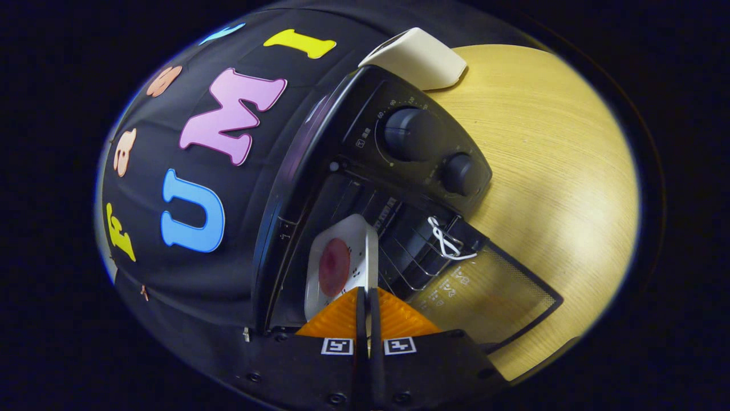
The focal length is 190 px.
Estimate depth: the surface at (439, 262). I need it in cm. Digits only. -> 17.0
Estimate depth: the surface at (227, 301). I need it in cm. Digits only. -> 56.0
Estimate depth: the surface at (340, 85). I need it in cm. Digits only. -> 8.2
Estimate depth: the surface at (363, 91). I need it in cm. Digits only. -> 8.0
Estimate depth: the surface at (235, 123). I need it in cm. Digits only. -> 44.1
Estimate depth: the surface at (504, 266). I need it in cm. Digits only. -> 15.0
